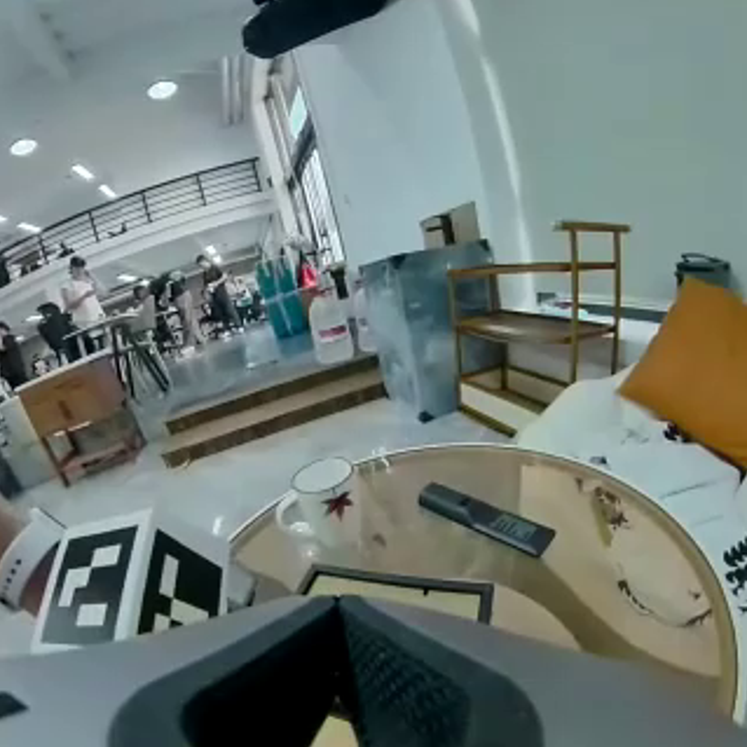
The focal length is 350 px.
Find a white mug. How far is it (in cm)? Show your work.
Position in the image: (319, 511)
Opposite edges: (319, 462), (319, 542)
Size in pixels = 542 − 462 = 80 px
Physical size ≈ 9.7 cm
Depth = focal length × physical size ÷ size in pixels = 350 × 9.7 ÷ 80 = 42.4 cm
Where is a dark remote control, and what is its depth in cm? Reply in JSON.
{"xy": [439, 497], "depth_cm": 45.3}
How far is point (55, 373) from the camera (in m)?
1.863
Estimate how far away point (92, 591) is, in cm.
12.0
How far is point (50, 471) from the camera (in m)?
2.352
